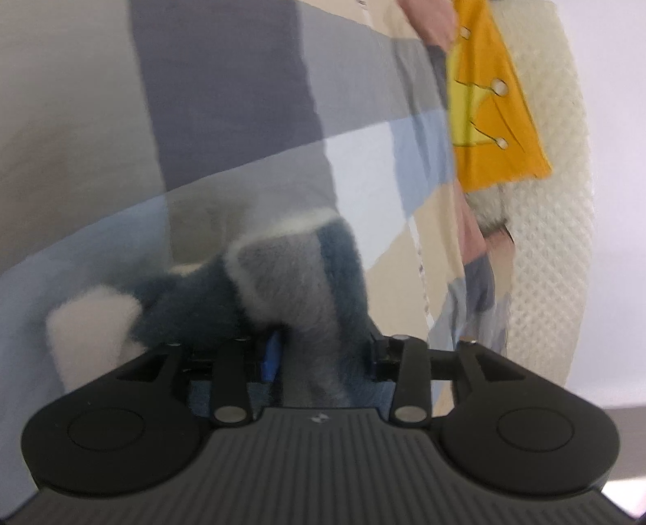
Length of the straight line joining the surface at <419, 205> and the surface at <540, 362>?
roughly 116.0 cm
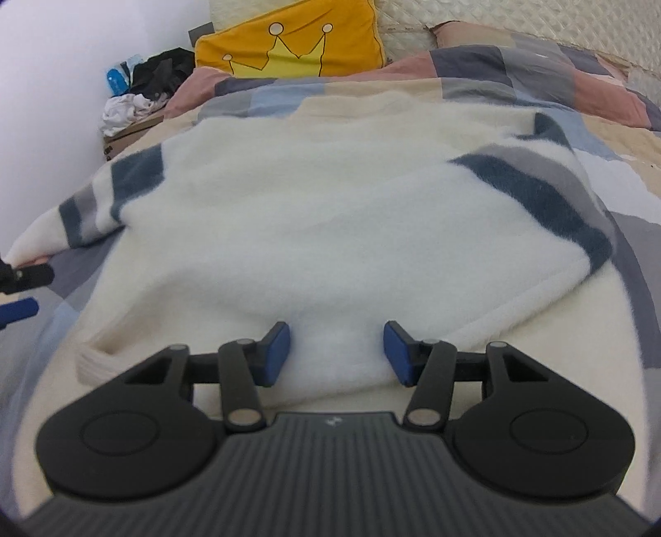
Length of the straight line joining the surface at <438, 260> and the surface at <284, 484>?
roughly 15.9 cm
